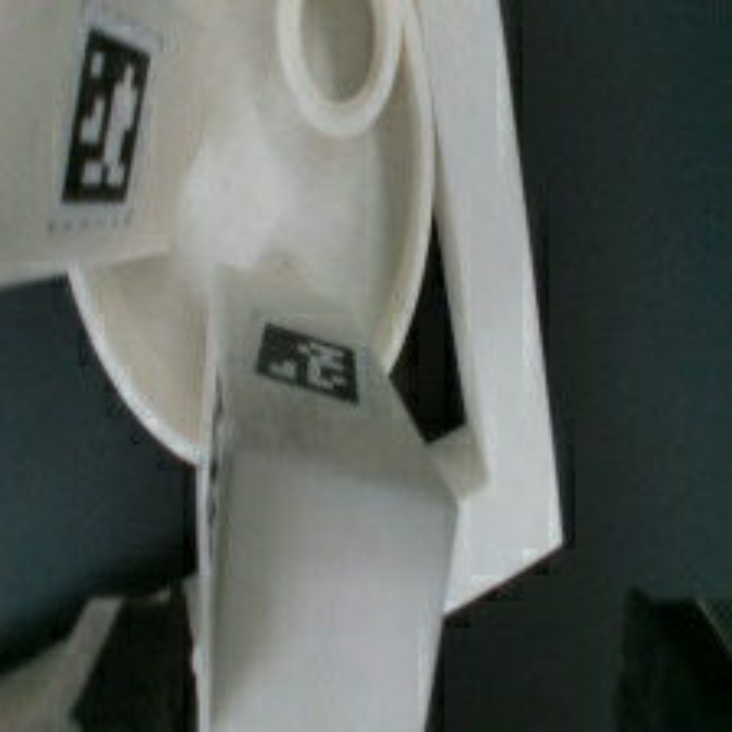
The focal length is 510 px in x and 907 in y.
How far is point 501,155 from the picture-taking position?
139mm

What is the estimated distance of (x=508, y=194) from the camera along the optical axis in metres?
0.141

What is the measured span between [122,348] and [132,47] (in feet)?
0.202

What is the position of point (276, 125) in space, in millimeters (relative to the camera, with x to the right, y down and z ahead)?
(-29, -40, 155)

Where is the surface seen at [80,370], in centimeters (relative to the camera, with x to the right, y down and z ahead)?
(-9.6, 0.2, 17.0)

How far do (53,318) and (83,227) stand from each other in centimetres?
7.9

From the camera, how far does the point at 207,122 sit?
15.2 centimetres

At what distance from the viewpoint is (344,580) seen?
7.8cm

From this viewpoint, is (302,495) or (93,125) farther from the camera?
(93,125)

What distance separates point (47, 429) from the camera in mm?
173

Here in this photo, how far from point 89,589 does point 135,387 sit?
0.209 ft

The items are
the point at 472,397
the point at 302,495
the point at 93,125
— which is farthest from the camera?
the point at 472,397

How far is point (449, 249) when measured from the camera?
151 mm

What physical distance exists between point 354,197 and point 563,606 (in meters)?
0.120

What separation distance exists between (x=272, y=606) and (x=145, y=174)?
70 millimetres

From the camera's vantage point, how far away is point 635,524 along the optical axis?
0.195 metres

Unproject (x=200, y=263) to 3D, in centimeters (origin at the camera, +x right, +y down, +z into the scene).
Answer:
(-5.2, -1.7, 15.8)

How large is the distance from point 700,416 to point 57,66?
8.11 inches

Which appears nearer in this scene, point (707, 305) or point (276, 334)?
point (276, 334)

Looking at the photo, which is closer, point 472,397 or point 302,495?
point 302,495

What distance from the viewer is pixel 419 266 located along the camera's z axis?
0.470 feet

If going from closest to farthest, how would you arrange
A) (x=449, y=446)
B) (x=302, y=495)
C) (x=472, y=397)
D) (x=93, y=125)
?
(x=302, y=495) → (x=93, y=125) → (x=472, y=397) → (x=449, y=446)

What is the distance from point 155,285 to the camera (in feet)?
0.513
